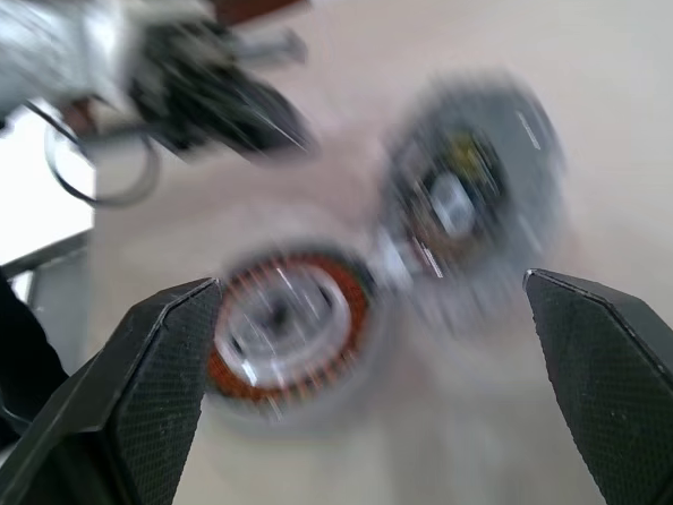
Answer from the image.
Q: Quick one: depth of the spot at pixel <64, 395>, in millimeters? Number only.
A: 61
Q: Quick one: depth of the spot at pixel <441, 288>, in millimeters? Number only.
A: 168
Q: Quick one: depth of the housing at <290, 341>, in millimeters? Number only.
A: 182
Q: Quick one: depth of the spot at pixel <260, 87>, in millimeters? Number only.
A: 207
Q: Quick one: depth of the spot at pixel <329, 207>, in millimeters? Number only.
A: 268
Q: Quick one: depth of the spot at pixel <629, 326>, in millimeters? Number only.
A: 69
